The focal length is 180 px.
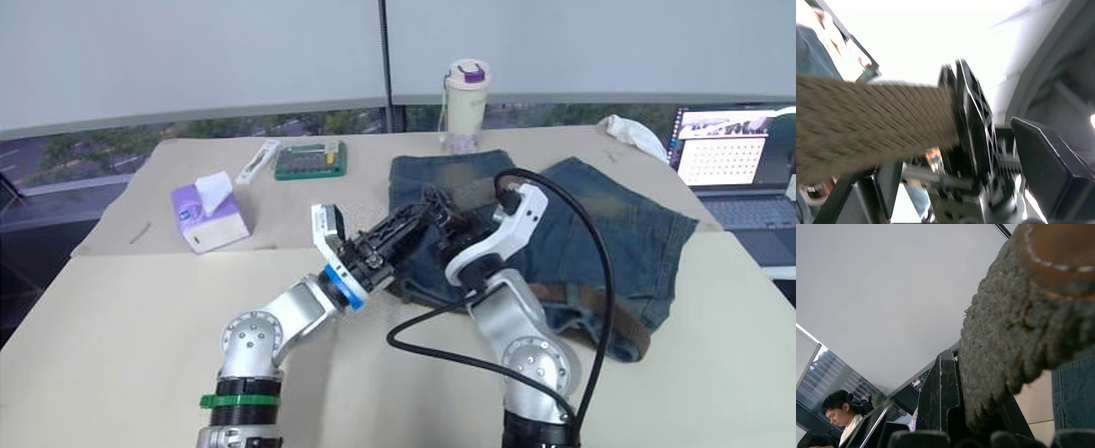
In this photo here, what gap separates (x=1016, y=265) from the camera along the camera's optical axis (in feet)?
0.183

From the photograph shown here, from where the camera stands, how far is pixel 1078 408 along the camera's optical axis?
23.7cm

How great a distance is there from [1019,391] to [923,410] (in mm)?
31

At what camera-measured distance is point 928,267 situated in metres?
0.767

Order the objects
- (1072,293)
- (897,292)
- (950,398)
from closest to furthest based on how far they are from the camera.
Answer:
1. (1072,293)
2. (950,398)
3. (897,292)

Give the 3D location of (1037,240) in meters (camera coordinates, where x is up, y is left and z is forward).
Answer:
(0.026, -0.025, 0.049)

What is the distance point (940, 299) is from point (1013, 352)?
2.579 ft

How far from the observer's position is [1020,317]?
5.0cm

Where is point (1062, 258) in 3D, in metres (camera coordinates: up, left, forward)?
(0.019, -0.028, 0.044)

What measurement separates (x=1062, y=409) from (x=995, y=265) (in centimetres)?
26.7

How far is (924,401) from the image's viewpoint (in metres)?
0.063

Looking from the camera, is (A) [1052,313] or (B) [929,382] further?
(B) [929,382]

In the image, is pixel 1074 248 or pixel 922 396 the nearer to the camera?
pixel 1074 248

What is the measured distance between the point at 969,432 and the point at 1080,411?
248 millimetres

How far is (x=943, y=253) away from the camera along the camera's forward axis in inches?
28.24

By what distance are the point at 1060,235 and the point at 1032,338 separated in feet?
0.090

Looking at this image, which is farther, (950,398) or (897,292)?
(897,292)

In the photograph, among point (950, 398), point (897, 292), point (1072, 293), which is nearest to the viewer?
point (1072, 293)

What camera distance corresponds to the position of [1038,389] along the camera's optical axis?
0.319m

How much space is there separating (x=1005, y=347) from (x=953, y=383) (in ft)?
0.076

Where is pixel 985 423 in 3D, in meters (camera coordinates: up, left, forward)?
(-0.028, -0.013, 0.059)

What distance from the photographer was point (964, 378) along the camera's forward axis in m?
0.065

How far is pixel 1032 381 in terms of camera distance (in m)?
0.047
